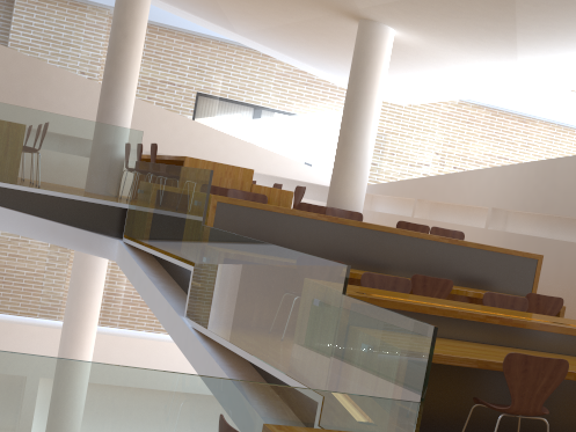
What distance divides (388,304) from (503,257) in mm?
3669

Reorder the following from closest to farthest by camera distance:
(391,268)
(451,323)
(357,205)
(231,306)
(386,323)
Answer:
(386,323)
(451,323)
(231,306)
(391,268)
(357,205)

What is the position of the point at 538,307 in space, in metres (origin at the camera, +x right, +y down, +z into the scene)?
(2.16, 0.79, 8.71)

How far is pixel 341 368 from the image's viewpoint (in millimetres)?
5706

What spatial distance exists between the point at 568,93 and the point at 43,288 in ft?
26.7

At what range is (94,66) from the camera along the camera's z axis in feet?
50.3

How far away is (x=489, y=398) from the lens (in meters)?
6.13

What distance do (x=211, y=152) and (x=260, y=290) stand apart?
345 inches

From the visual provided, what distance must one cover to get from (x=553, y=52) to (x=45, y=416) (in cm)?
758

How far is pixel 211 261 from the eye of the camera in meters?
8.11

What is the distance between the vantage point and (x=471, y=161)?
13.1 meters

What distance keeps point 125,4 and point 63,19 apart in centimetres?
217

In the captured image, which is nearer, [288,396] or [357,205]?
[288,396]

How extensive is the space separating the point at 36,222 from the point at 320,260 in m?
5.18

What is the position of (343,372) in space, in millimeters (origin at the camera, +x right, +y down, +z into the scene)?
(307, 869, 5672)

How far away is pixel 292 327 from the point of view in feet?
21.1

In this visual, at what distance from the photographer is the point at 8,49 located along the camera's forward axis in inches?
581

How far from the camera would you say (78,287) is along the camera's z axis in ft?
43.9

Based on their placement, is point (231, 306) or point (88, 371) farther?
point (231, 306)

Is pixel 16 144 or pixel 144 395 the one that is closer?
pixel 144 395

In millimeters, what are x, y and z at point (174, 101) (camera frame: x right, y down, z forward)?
(-1660, -1684, 15690)

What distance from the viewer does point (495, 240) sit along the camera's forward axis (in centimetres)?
1190

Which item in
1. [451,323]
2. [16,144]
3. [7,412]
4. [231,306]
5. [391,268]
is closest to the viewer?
[7,412]
